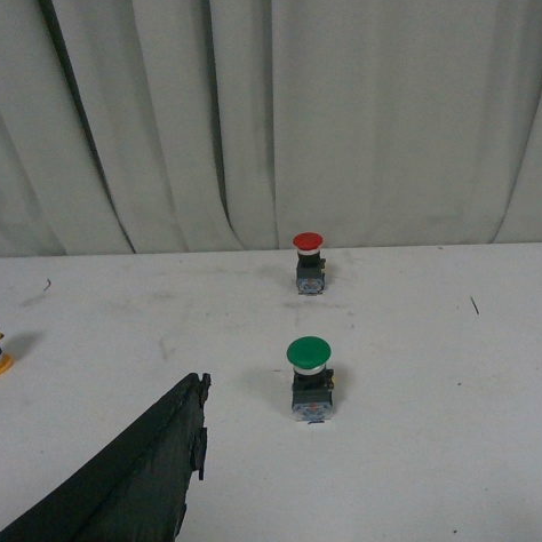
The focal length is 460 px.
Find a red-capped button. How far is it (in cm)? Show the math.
Position in the image: (305, 241)
Endpoints: (293, 241), (323, 241)
Apparent span = 323 − 293 = 30 px
Physical span ≈ 3.8 cm
Depth = focal length × physical span / apparent span = 460 × 3.8 / 30 = 58.3 cm
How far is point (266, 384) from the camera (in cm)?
46.6
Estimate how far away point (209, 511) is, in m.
0.351
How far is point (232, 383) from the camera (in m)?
0.470
